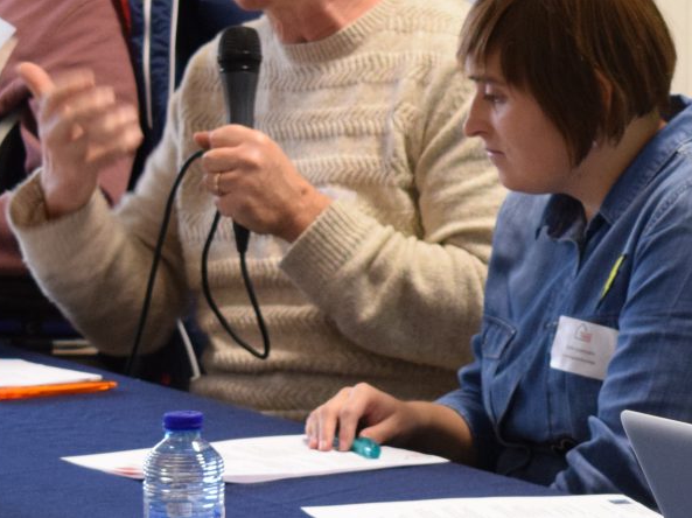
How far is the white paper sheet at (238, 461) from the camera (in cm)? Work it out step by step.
Opposite edges: (97, 470), (422, 453)
Actual size: about 28.4 cm
Apparent size = sqrt((422 - 97)^2 + (470 - 453)^2) = 325 px
Focal length: about 3770 px
Distance = focal length * actual size / apparent size = 3770 * 28.4 / 325 = 329.4 cm
